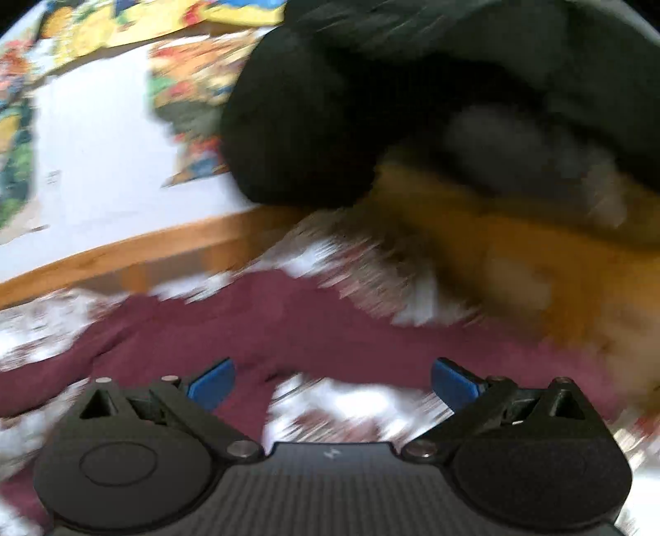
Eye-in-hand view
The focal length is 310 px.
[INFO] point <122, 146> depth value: 49.7 centimetres.
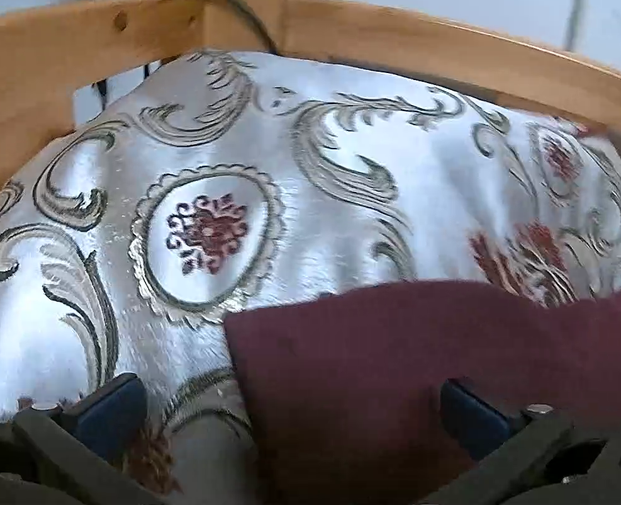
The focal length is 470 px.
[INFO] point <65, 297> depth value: 15.6 centimetres.
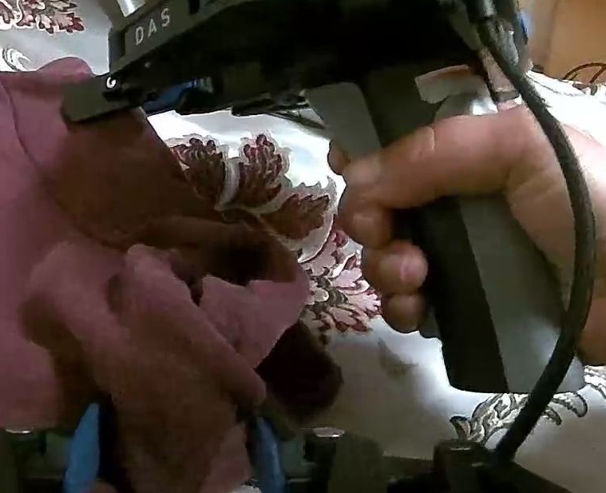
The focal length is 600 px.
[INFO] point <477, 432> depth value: 22.2 centimetres.
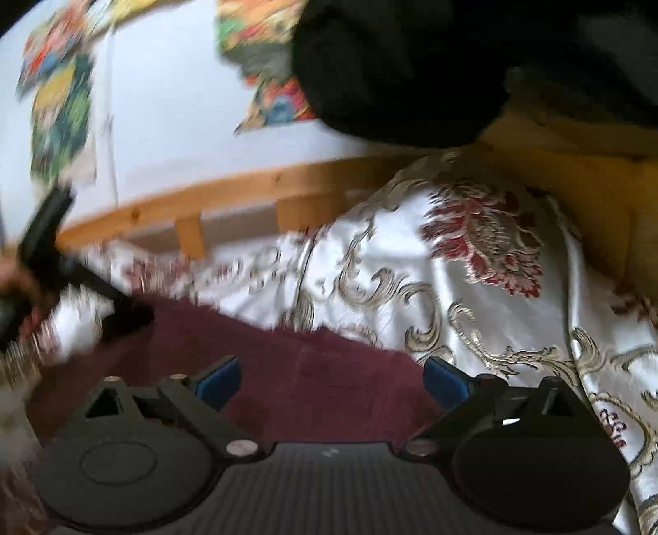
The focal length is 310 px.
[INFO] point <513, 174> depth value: 37.2 centimetres.
